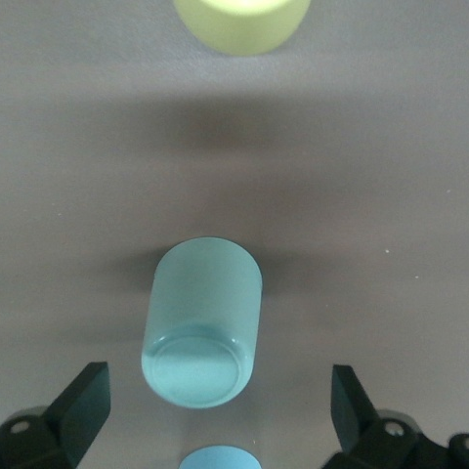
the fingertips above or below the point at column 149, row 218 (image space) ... below
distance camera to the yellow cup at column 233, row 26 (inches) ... 5.7
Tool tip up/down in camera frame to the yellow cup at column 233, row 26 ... up
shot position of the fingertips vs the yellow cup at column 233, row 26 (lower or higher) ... lower
